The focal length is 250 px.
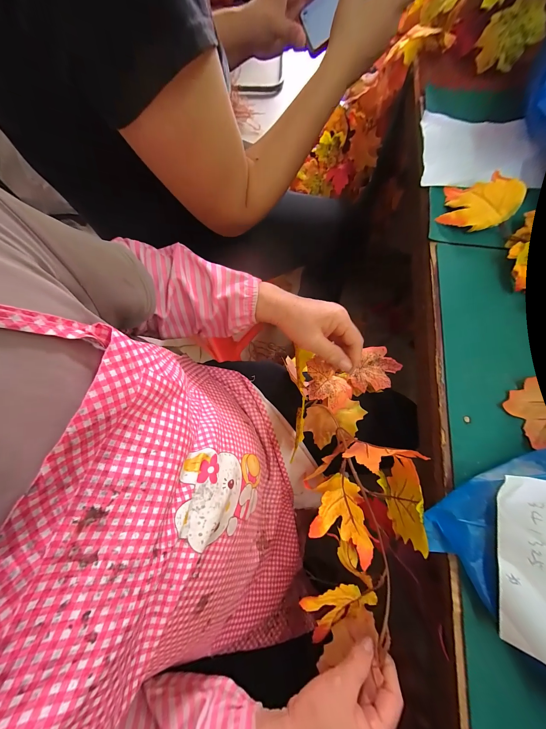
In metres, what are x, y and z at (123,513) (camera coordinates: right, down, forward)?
(-0.081, 0.081, 0.138)

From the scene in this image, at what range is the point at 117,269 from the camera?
0.23m

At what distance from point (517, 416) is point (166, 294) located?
42.1 cm

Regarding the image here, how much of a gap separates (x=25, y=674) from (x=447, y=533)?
12.34 inches

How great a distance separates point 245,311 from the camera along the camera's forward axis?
1.003 feet

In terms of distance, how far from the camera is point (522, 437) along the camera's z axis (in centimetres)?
28.4

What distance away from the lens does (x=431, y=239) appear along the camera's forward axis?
1.175ft

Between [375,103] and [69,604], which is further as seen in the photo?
[375,103]

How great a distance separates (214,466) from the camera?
0.743 feet

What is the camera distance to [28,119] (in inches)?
10.43

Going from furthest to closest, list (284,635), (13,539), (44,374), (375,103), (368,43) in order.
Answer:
(375,103) > (284,635) > (368,43) > (44,374) > (13,539)

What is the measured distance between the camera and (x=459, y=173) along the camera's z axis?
1.281ft

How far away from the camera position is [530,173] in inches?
15.32

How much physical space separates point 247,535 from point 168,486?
0.497 ft

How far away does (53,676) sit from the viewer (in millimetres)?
109

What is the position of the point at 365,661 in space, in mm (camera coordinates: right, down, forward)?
(93, 299, 256)

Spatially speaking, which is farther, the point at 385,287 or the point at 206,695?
the point at 385,287

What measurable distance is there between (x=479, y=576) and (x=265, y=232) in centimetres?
73.5

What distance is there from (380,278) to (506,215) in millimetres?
711

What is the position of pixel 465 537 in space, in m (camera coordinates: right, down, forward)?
(0.183, 0.165, 0.242)

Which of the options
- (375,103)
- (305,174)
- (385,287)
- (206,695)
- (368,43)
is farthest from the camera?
(385,287)

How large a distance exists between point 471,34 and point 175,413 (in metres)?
0.82

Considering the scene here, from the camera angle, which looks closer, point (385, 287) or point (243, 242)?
point (243, 242)
